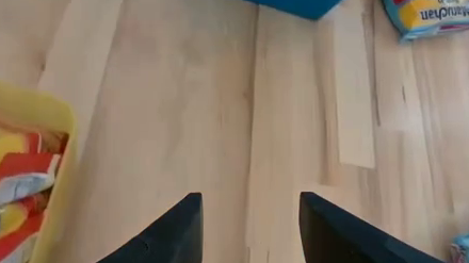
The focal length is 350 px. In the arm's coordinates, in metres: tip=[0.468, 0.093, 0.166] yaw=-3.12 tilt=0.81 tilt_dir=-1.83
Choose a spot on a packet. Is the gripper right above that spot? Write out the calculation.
Packet: at (432, 9)
Where the gripper would land: (173, 256)
Error right in the image ≈ 0.281 m
Error up in the image ≈ 0.284 m
Image right, in the arm's axes = (cos(yaw), sin(yaw)) = (cos(-3.12), sin(-3.12)) = (-1.000, -0.022)
Image up, in the arm's axes = (-sin(yaw), cos(yaw)) = (0.022, -1.000)
Move = error right × image right + error up × image up = 0.281 × (-1.000, -0.022) + 0.284 × (0.022, -1.000) = (-0.275, -0.290) m
New position = tip + move = (0.468, 0.093) + (-0.275, -0.290) = (0.193, -0.197) m
Length of the move = √((-0.275)² + (-0.290)²) = 0.400 m
Lined up (within 0.02 m)? 0.400 ≥ 0.02, so no
